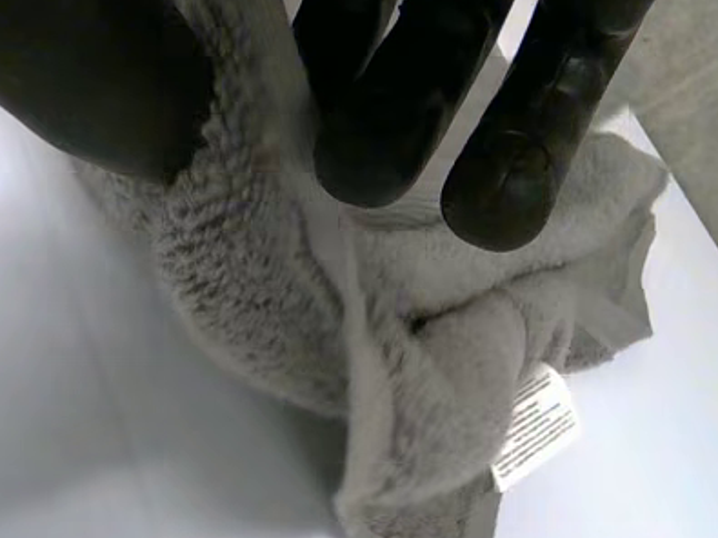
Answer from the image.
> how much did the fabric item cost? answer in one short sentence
i can't tell its price from the photo.
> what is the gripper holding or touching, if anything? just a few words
a grey fuzzy cloth
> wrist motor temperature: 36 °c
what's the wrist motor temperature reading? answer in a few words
36 °c
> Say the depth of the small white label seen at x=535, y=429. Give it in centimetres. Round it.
Around 37 centimetres.
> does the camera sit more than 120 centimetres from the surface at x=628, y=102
No.
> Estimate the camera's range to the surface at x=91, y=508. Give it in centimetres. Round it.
Around 22 centimetres.
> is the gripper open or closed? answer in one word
open
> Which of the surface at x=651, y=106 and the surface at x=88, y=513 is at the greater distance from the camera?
The surface at x=651, y=106.
